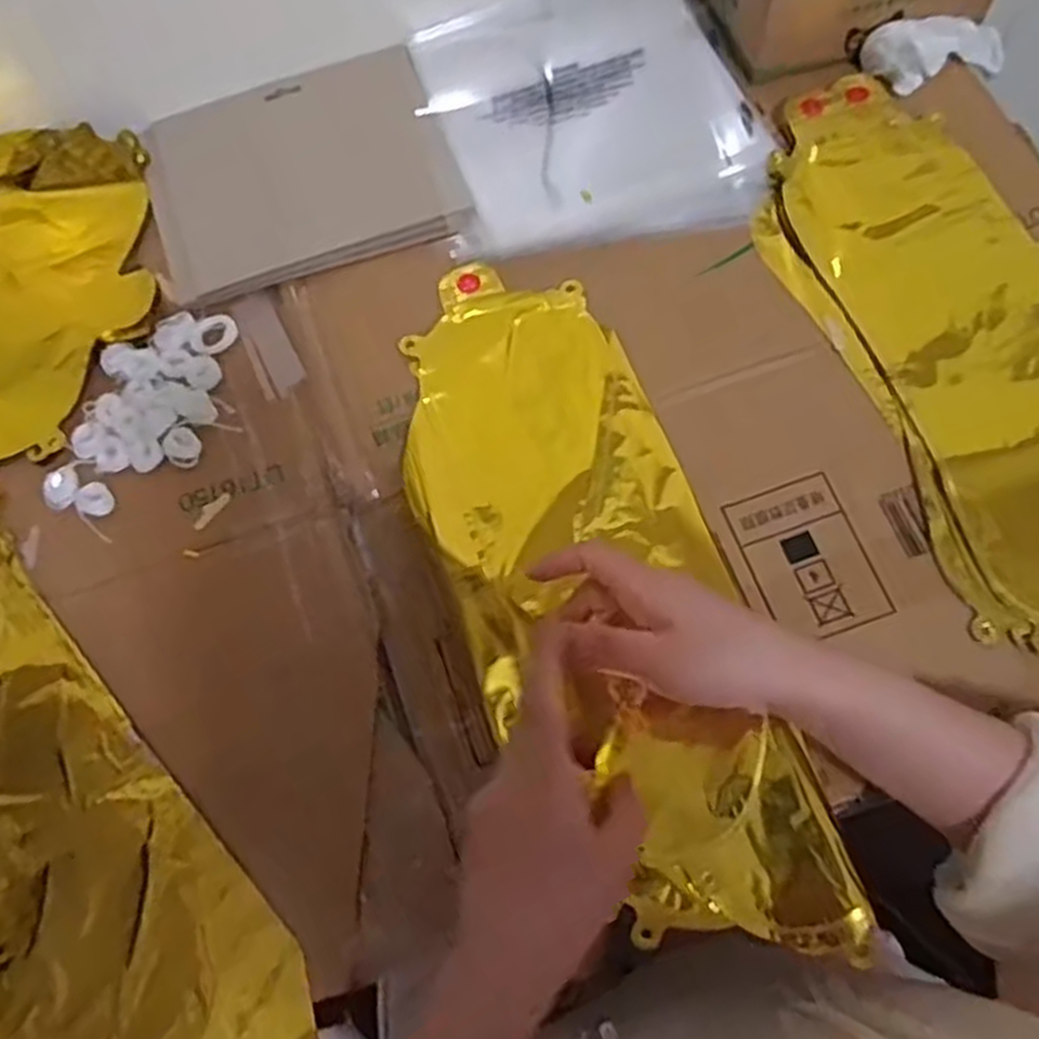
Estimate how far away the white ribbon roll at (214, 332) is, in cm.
55.1
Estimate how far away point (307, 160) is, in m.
0.593
